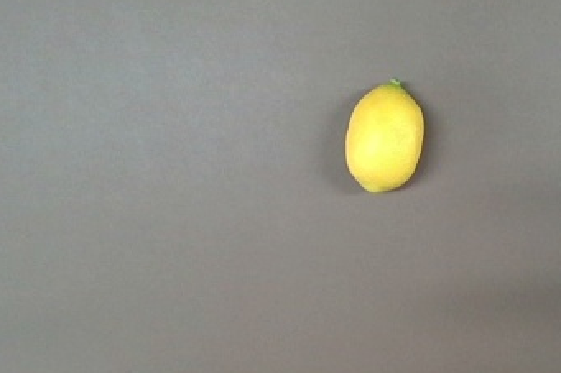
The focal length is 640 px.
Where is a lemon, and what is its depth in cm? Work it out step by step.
Location: (385, 128)
Opposite edges: (384, 84), (384, 191)
Span in the image = 191 − 84 = 107 px
Real span ≈ 8.5 cm
Depth = focal length × real span ÷ span in the image = 640 × 8.5 ÷ 107 = 50.8 cm
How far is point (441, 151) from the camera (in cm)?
55.9
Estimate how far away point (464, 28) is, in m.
0.538
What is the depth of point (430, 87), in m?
0.548
